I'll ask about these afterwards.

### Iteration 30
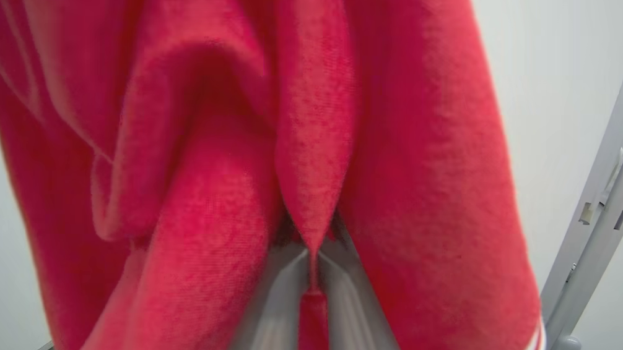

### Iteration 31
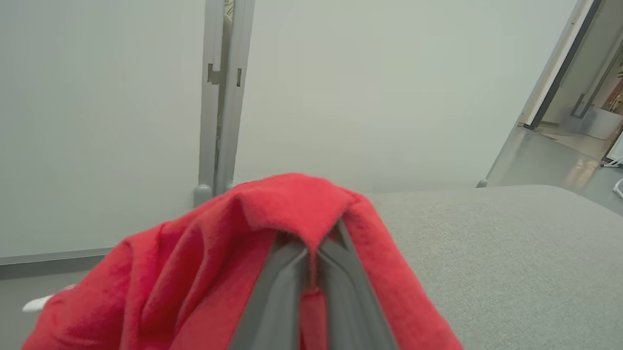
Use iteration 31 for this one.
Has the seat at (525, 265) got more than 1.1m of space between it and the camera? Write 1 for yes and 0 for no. 0
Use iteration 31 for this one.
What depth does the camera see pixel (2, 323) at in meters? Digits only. 0.521
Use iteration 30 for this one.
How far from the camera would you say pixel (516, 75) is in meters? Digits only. 0.483
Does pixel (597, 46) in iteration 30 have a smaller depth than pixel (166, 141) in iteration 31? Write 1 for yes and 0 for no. 1
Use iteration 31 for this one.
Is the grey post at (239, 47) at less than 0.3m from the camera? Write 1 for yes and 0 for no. 0
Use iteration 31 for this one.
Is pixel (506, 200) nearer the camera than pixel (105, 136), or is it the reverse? pixel (105, 136)
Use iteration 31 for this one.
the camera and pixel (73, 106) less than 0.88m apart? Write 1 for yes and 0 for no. 1
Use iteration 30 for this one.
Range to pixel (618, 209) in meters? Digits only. 0.491
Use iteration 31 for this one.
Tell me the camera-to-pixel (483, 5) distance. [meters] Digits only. 0.759
